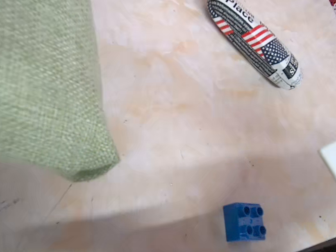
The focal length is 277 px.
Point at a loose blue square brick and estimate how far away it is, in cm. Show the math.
Pixel: (245, 222)
Edge pixels: (225, 223), (263, 221)
Span in pixels = sqrt((263 - 225)^2 + (223 - 221)^2) = 38 px
Actual span ≈ 3.6 cm
Distance = focal length * actual span / span in pixels = 277 * 3.6 / 38 = 26.2 cm
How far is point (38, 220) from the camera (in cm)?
19.2
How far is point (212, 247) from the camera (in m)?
0.250
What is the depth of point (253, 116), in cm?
33.4
